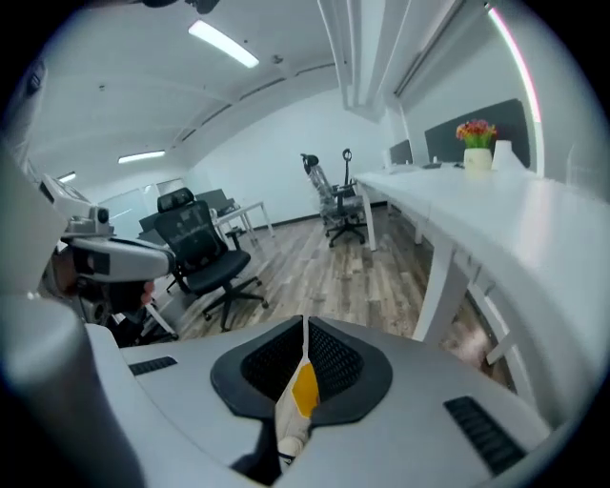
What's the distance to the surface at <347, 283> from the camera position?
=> 113.2 cm, roughly.
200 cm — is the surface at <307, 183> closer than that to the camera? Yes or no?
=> No
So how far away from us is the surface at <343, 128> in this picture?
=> Somewhere near 219.2 cm.
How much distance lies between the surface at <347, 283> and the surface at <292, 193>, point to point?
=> approx 248.4 cm
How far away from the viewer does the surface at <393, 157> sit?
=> About 141.6 cm from the camera.
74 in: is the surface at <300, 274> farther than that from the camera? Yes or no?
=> No
